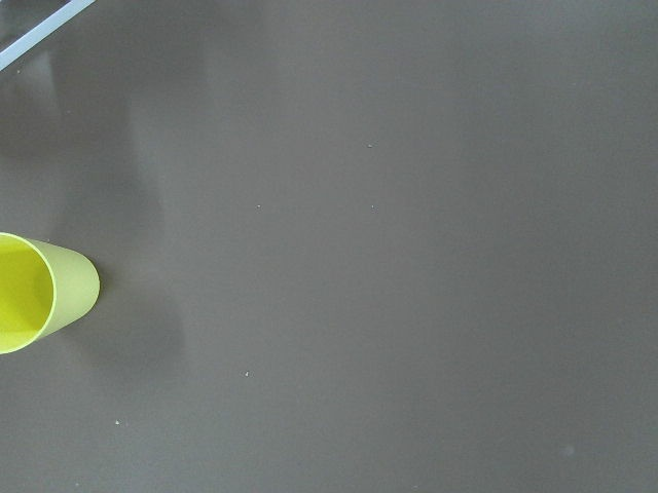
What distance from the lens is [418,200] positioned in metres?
0.375

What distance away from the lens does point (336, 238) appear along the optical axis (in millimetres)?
373

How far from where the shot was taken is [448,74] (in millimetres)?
378

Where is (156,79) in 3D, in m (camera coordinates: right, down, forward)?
(-0.134, -0.132, 0.371)

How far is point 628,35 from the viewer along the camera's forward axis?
38.2 cm

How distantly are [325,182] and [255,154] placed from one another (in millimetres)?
58

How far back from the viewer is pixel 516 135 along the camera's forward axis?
1.242 feet

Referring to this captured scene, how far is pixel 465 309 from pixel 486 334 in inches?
1.01

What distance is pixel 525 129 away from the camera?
379mm

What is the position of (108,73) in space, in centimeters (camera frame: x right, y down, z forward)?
(-17.1, -13.7, 37.0)

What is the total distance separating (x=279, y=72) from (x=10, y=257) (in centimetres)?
23.7

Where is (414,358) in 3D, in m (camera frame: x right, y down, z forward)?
(0.066, 0.086, 0.373)

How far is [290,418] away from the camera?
36.9cm

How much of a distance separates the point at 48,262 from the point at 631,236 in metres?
0.421

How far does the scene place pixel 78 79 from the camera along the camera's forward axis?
0.370 m

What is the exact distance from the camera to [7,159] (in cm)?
36.7

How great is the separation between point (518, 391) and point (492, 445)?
0.046 meters
